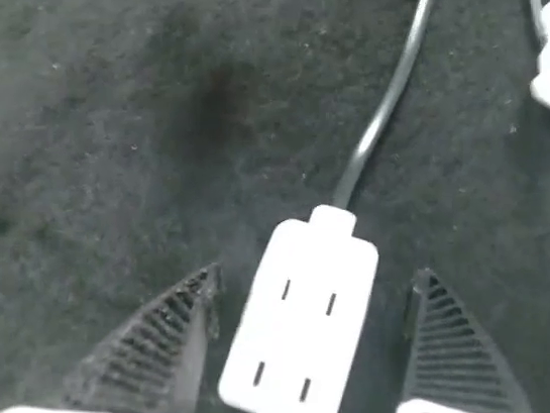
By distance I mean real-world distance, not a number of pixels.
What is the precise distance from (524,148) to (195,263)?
0.328ft

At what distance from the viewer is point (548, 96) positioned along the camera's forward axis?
0.119 metres

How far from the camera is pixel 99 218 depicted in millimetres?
142

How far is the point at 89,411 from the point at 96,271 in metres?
0.067

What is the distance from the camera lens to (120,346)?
93 millimetres

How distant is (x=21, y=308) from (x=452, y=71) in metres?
0.149

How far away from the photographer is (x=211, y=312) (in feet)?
0.385

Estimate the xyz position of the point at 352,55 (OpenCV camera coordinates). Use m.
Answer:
(0.023, -0.046, 0.139)

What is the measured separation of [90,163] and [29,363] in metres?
0.064

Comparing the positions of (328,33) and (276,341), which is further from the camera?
(328,33)

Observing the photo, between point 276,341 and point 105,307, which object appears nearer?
point 276,341

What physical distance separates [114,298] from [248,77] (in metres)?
0.079

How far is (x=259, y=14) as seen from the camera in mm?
144

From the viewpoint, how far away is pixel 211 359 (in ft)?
0.433

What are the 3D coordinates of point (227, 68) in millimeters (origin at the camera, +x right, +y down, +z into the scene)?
(-15, -43, 143)

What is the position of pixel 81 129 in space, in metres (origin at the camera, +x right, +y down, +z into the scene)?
(-0.062, -0.025, 0.147)

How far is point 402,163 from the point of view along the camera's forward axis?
0.441 feet

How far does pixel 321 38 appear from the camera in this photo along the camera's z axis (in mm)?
141

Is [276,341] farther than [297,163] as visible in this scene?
No

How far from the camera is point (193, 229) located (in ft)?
0.453

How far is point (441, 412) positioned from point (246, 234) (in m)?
0.074
